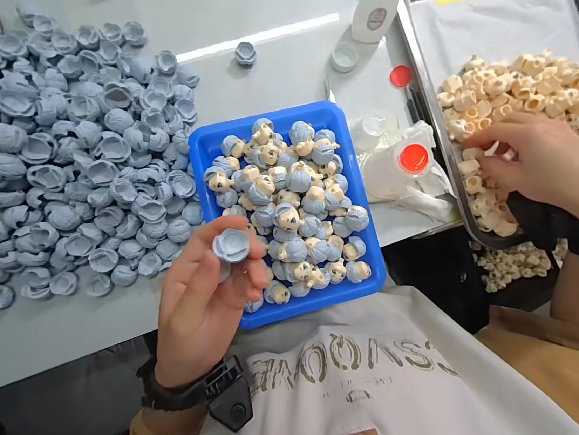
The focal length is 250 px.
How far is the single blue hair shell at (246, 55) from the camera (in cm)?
29.8
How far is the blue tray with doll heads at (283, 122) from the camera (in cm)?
26.5
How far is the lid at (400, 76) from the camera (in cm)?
31.2
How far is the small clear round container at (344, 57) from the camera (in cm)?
30.7
